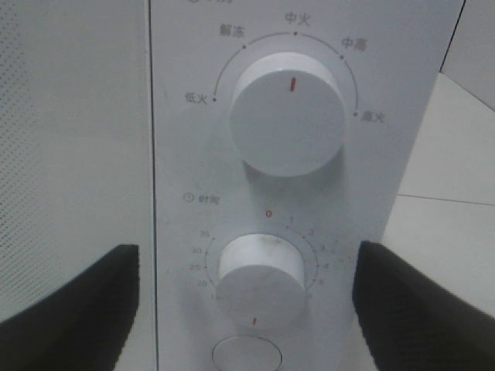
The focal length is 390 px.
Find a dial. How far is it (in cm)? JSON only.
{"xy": [288, 107], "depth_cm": 11.5}
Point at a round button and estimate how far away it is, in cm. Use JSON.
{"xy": [237, 353], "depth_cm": 19.6}
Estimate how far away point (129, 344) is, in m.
0.20
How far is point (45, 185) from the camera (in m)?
0.15
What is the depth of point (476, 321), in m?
0.07
